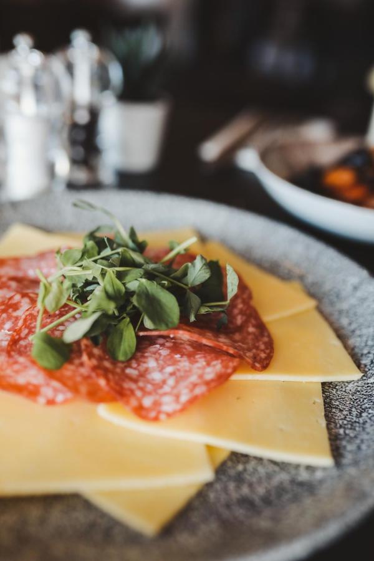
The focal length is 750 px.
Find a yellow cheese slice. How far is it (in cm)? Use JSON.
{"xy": [247, 421], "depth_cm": 28.5}
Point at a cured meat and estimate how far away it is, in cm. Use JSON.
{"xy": [161, 374], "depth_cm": 29.1}
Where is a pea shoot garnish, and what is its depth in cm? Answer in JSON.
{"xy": [124, 292], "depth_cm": 29.6}
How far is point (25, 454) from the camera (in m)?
0.269
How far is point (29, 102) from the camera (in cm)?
42.8
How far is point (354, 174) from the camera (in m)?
0.417
